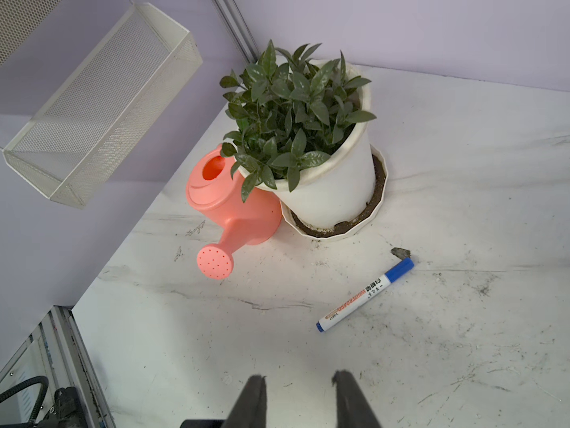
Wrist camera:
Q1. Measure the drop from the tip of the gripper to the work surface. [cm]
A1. About 24.0 cm

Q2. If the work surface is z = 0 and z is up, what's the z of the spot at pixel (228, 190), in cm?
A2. About 11.7 cm

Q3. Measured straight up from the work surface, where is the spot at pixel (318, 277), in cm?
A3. About 0.0 cm

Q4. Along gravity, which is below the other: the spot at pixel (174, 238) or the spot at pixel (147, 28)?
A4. The spot at pixel (174, 238)

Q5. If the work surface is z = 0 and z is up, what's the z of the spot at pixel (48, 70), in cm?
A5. About 24.3 cm

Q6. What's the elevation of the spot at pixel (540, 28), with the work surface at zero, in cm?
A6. About 6.7 cm

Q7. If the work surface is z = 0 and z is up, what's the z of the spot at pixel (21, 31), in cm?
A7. About 29.8 cm

